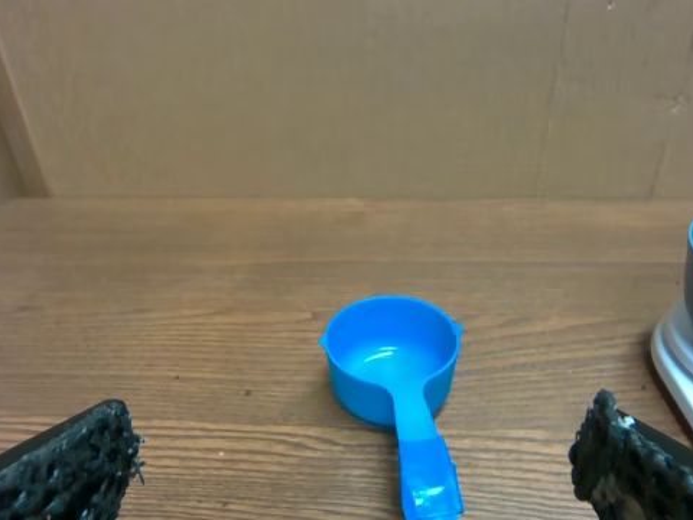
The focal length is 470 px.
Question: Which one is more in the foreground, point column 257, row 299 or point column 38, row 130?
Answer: point column 257, row 299

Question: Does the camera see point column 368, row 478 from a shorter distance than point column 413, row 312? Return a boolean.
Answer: True

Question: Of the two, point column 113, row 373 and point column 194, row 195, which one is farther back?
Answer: point column 194, row 195

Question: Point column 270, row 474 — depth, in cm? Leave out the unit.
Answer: 27.0

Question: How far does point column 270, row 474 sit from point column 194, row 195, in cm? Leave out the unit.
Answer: 46.8

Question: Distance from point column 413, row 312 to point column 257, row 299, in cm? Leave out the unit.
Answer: 15.6

